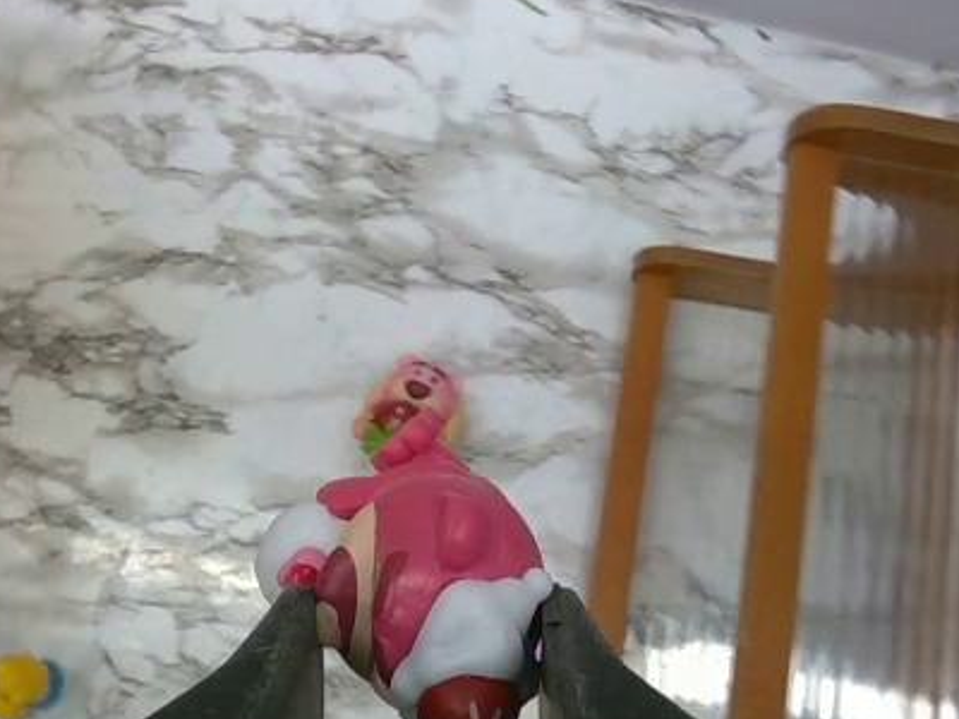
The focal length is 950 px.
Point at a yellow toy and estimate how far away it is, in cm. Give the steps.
Pixel: (15, 686)
Endpoints: (4, 657), (28, 712)
Apparent span = √((28 − 4)² + (712 − 657)²) = 60 px
True span ≈ 2.8 cm
Depth = focal length × true span / apparent span = 950 × 2.8 / 60 = 44.3 cm
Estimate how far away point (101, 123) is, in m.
0.56
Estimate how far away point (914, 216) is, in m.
0.41
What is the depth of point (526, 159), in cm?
55.8
